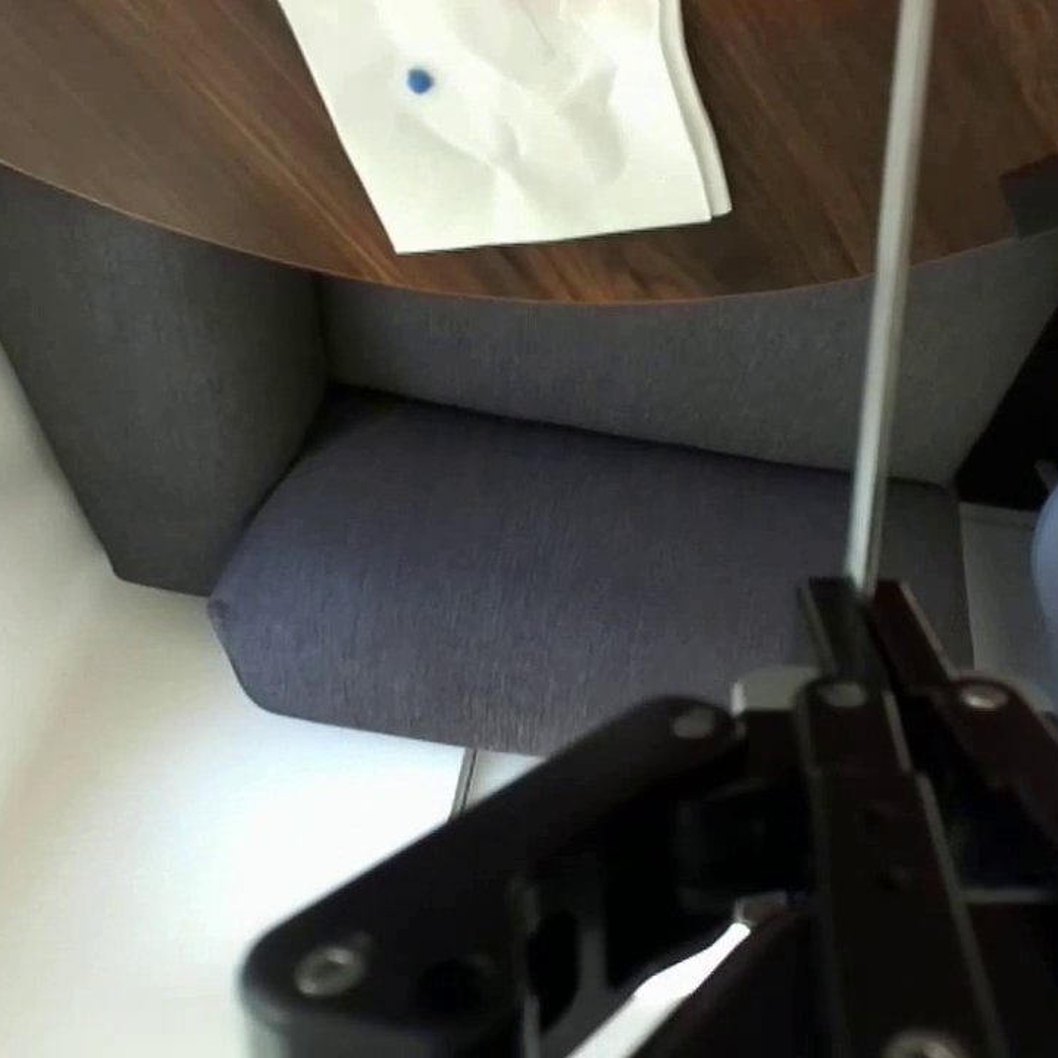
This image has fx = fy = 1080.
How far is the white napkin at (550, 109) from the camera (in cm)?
36.0
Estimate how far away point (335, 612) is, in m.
1.28
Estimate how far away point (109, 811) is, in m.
1.41
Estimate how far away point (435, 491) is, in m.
1.30
